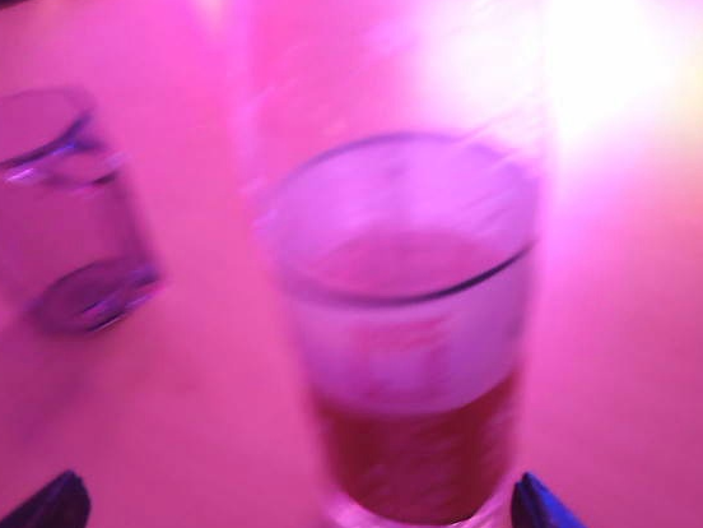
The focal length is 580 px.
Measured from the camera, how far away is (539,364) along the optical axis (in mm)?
253

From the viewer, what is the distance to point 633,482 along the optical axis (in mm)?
209

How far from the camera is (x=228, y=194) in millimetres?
391

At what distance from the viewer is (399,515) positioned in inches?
6.61

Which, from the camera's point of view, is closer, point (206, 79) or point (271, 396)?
point (271, 396)

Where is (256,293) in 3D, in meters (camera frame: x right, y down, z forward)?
(-0.051, 0.016, 0.312)

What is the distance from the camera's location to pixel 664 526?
0.643 feet

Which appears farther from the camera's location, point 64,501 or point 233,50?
point 233,50

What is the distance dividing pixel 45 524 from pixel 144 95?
51.4 centimetres

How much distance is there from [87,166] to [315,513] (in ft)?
0.571

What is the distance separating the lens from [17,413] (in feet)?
0.892

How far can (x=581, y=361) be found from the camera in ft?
0.823

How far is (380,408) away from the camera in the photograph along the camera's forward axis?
13.8cm

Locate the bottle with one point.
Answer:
[406,334]

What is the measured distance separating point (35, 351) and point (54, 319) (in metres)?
0.022

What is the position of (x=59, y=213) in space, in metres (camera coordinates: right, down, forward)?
(-0.127, -0.022, 0.255)

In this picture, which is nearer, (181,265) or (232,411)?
(232,411)
